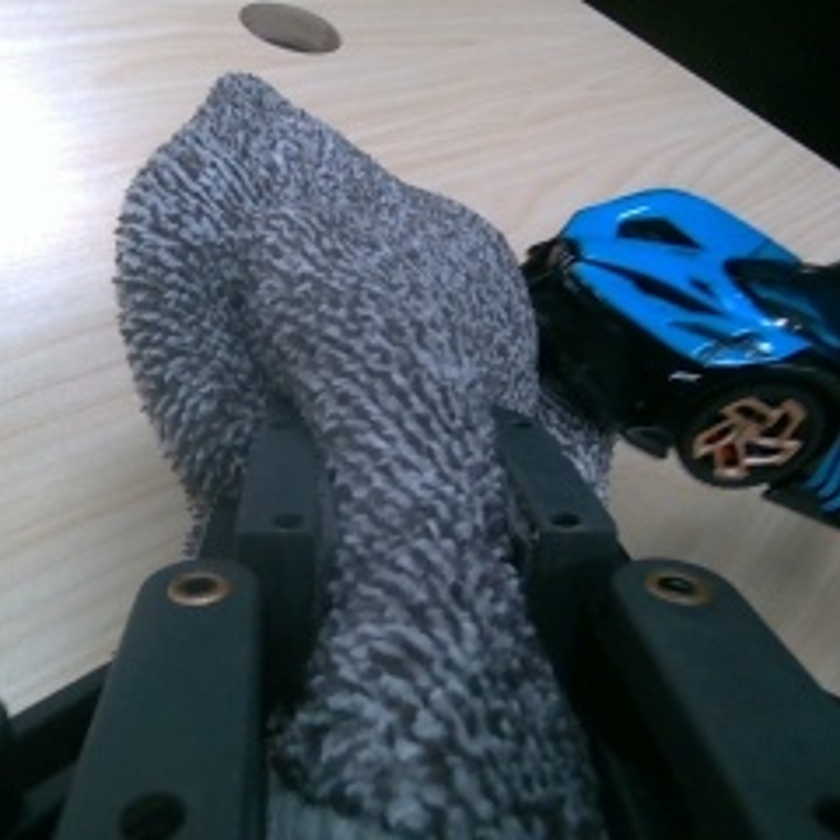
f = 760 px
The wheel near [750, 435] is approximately 2.2 cm in width.
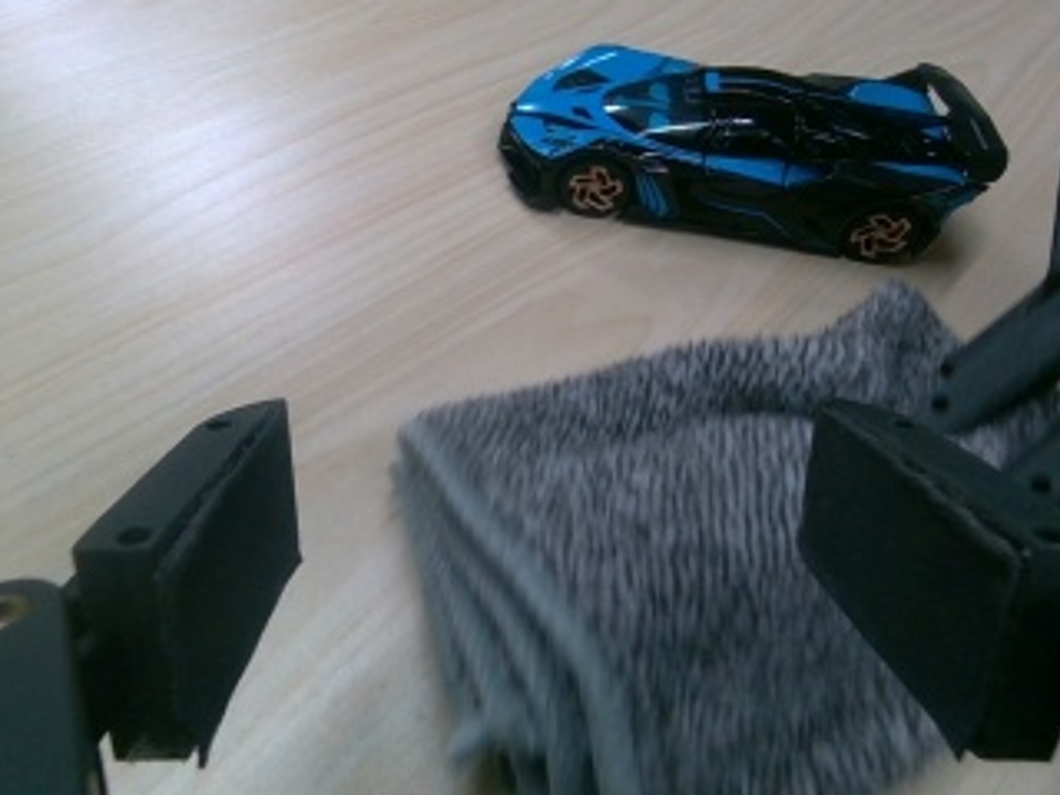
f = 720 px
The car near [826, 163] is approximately 5.5 cm in width.
